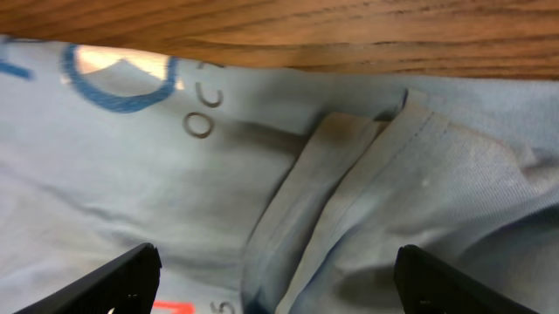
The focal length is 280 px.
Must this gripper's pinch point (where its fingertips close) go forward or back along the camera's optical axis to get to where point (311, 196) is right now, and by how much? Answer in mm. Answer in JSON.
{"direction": "forward", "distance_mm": 38}

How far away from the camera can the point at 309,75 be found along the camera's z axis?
0.439ft

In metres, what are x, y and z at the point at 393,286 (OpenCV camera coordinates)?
(0.052, 0.059, 0.127)

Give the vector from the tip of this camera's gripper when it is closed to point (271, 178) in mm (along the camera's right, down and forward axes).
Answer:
(-3, -24, 44)

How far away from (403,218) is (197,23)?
5.23 inches

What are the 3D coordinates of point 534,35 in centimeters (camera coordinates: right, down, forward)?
(10.7, -5.0, 11.7)

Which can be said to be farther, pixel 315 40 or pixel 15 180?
pixel 15 180

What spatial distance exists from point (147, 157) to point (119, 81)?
3.9 cm

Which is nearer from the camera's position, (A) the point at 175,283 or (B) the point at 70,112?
(B) the point at 70,112

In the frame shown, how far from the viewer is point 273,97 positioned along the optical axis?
0.452 ft

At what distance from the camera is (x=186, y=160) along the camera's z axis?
141mm

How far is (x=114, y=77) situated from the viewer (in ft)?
0.442

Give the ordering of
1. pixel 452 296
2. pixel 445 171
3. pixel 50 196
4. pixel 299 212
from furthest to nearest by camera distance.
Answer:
pixel 50 196, pixel 299 212, pixel 445 171, pixel 452 296

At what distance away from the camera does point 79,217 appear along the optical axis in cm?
15.9

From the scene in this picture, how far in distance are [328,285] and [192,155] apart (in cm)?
9.1

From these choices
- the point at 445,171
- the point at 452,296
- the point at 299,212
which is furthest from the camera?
the point at 299,212

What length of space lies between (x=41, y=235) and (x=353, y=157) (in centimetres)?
18.8

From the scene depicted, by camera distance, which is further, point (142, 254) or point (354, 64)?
point (354, 64)

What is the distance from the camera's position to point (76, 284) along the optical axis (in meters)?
0.064

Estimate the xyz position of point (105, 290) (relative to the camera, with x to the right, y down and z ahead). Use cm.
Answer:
(-4.0, 3.2, 6.6)

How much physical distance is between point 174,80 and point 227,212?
71 millimetres

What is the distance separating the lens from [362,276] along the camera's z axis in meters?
0.129

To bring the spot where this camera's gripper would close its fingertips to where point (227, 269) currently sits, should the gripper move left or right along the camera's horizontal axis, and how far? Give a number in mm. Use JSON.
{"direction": "left", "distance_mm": 27}

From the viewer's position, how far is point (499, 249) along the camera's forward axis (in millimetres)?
114

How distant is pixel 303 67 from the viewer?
13.6 cm

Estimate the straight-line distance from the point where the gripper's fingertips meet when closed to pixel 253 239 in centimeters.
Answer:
5.2

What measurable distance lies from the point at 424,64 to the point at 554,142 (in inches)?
2.58
